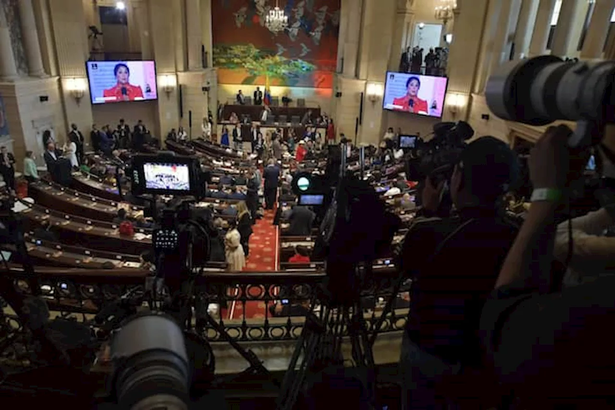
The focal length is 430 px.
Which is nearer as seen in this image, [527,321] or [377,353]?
[527,321]

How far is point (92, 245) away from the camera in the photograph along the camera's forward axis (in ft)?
24.6

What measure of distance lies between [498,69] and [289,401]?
6.05 ft

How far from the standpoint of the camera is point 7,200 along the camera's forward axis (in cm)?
231

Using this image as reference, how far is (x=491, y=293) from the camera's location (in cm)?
100

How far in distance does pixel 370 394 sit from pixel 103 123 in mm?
16652

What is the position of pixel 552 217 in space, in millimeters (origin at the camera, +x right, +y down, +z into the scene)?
(577, 31, 1009)

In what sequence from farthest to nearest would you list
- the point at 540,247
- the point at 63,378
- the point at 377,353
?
the point at 377,353 > the point at 63,378 > the point at 540,247

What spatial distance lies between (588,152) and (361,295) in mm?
1651

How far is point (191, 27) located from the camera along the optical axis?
17562 millimetres

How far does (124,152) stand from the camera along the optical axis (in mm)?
13836

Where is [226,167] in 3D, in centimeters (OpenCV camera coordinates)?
(-266, -125, 1409)

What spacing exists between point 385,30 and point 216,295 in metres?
16.2

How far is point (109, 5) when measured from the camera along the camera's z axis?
61.0 ft

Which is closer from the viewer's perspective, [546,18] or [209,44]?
[546,18]

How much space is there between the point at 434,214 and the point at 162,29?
17.1 metres

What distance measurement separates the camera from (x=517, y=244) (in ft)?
3.40

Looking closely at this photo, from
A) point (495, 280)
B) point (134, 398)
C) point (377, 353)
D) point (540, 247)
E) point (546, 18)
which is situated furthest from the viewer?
point (546, 18)

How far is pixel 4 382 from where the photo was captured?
2.52 metres

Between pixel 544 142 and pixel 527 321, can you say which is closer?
pixel 527 321

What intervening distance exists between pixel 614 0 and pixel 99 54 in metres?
16.8

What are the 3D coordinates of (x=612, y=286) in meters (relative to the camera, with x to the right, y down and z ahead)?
(0.54, 0.14, 0.76)

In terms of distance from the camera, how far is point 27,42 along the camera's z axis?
41.1ft
